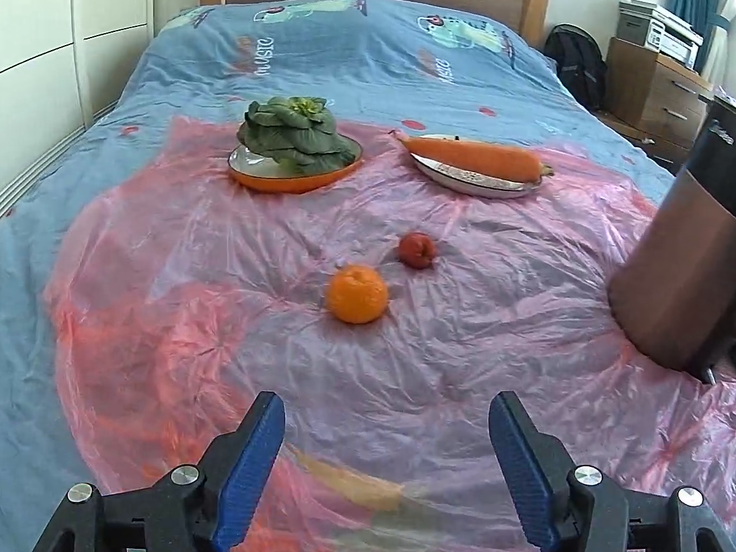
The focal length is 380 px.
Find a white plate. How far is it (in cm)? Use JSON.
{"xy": [476, 177], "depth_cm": 47.0}
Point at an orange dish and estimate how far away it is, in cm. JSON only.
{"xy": [293, 177], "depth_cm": 40.3}
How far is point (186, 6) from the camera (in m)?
1.19
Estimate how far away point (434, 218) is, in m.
0.39
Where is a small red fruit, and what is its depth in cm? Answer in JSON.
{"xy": [416, 250], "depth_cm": 32.9}
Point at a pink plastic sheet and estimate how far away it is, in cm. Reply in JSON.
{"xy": [269, 265], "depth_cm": 31.5}
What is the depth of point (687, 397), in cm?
24.3
